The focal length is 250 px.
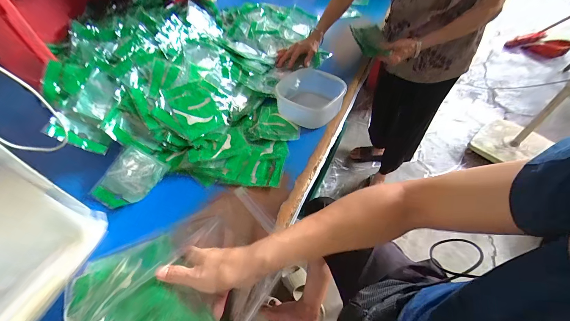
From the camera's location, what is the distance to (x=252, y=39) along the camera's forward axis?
0.92m

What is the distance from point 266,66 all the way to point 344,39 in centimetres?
47.0

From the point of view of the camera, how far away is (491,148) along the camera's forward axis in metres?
1.31

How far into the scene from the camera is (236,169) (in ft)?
1.76

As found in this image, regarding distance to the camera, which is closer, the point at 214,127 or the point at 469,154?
the point at 214,127

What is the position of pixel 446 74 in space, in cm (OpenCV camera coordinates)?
(55.1, -29.3, 84.1)

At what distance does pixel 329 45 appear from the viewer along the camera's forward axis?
1.11 m

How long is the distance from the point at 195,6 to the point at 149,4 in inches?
6.09

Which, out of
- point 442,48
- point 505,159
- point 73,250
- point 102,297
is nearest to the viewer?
point 102,297

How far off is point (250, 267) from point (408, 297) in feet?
1.10

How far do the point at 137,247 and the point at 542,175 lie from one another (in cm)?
54.8

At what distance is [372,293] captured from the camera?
49.6 cm

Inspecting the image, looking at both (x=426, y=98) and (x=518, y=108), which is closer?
(x=426, y=98)

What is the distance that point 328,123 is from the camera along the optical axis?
2.063ft

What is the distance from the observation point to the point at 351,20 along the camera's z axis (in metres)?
1.03

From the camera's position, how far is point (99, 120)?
0.54 m

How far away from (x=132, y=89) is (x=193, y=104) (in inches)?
5.31

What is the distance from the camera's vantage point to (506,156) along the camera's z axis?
1274 millimetres

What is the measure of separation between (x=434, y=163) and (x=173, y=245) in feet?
4.62

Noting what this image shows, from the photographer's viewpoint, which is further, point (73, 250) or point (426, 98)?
point (426, 98)

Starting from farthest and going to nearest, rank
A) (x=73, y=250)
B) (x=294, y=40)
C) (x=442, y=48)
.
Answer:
(x=294, y=40) → (x=442, y=48) → (x=73, y=250)

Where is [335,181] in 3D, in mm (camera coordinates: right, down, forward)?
(285, 117, 1397)

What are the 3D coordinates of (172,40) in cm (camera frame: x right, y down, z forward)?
(-30.4, -32.2, 66.3)
